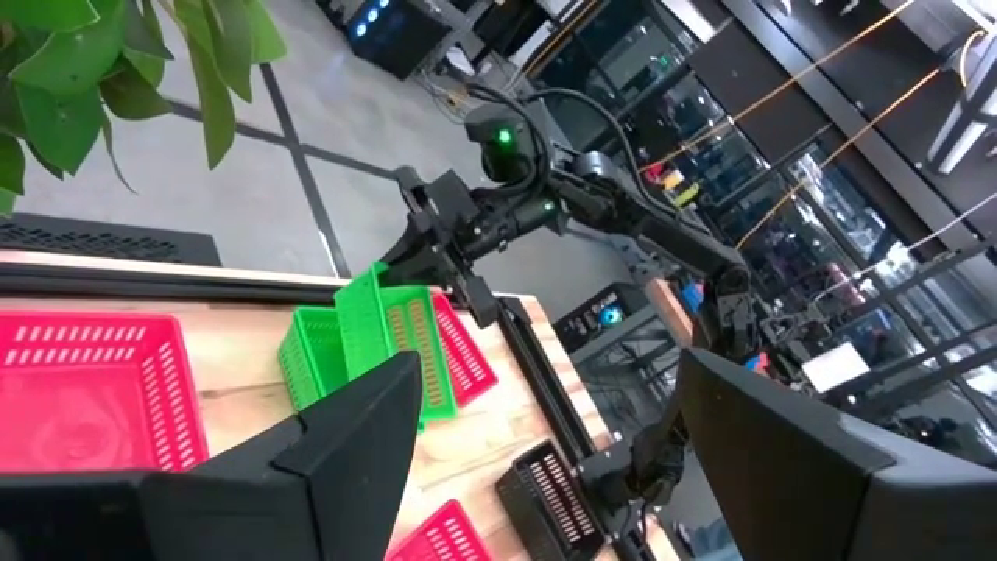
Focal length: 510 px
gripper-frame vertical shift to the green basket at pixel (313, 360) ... 7.1 inches down
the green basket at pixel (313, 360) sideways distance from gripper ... 7.8 inches to the left
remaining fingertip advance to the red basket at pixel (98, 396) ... 9.4 inches
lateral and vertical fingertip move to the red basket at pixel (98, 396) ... 12.9 inches to the left, 6.3 inches down
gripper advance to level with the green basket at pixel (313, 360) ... 13.4 inches
